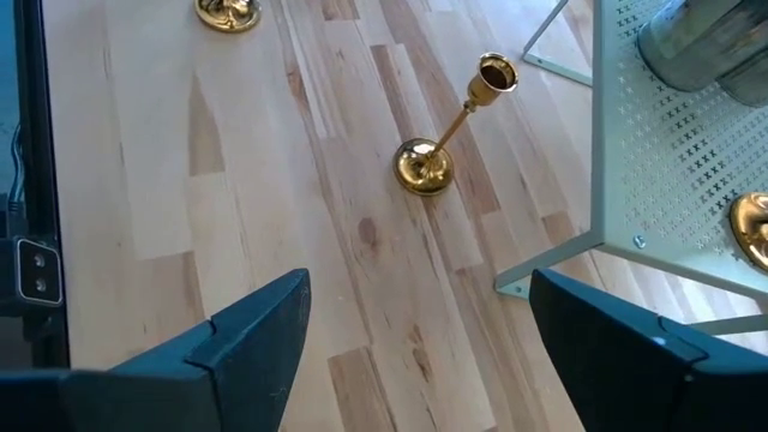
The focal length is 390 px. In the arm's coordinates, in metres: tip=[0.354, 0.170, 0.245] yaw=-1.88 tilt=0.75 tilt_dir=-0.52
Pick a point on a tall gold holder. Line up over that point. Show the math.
Tall gold holder: at (750, 205)
Going straight down, the gripper lands at: (347, 339)
Gap right in the image: about 0.297 m
Gap up in the image: about 0.095 m
Image right, in the arm's axes = (cos(yaw), sin(yaw)) = (cos(-1.88), sin(-1.88)) = (-0.304, -0.953)
Image up, in the arm's axes = (-sin(yaw), cos(yaw)) = (0.953, -0.304)
Move = gap right * image right + gap up * image up = 0.297 * (-0.304, -0.953) + 0.095 * (0.953, -0.304) = (0.000, -0.312) m
Target = tip + move = (0.354, 0.170) + (0.000, -0.312) = (0.354, -0.142) m
Distance to move = sqrt(0.000^2 + (-0.312)^2) = 0.312 m
Lined up already (within 0.02 m)? 0.312 >= 0.02, so no
